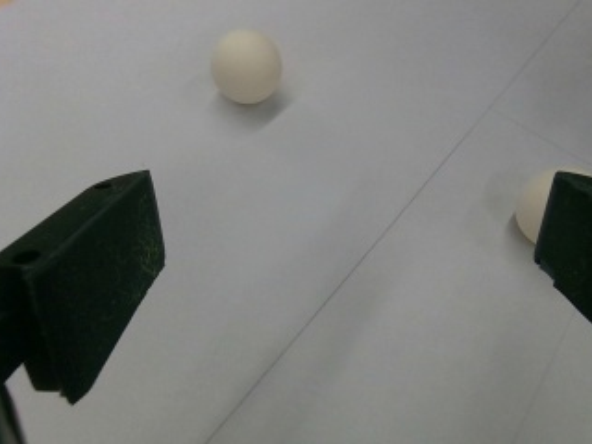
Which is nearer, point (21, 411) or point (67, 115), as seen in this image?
point (21, 411)

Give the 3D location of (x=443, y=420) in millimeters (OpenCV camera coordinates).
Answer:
(58, 78, 153)

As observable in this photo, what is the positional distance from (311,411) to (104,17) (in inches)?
11.24

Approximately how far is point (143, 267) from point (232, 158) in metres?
0.141

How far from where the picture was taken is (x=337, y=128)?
23.3 cm

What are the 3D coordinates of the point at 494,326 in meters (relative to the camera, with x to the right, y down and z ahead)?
(0.089, 0.047, 0.173)

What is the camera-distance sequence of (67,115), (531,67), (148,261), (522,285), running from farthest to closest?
1. (531,67)
2. (67,115)
3. (522,285)
4. (148,261)

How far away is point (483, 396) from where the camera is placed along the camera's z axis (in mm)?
158

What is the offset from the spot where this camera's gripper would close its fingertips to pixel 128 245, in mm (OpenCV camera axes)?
(-45, 9, -26)

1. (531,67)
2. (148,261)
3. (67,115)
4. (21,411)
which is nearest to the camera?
(148,261)

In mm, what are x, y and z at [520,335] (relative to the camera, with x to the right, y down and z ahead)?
(100, 51, 171)

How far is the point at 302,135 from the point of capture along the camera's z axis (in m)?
0.230

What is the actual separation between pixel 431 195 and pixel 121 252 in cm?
17.0

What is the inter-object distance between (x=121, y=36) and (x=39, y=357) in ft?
0.870

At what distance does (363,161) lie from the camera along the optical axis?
8.68 inches

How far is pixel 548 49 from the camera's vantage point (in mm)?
280

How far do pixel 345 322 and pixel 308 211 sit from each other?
0.059 meters

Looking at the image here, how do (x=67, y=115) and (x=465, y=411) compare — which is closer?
(x=465, y=411)

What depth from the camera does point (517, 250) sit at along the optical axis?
0.633 feet

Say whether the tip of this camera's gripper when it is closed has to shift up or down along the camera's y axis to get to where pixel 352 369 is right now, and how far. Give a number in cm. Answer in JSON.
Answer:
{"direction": "down", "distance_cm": 6.5}

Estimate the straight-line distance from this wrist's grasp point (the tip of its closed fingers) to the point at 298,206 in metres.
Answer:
0.098

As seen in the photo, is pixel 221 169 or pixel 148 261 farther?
pixel 221 169

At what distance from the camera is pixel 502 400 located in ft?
0.516

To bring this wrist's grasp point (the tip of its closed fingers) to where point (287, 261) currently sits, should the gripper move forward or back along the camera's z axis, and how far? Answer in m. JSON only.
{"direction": "forward", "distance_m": 0.081}

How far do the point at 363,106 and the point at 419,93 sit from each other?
1.55 inches

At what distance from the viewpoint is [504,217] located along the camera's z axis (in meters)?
0.203

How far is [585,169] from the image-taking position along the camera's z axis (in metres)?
0.221
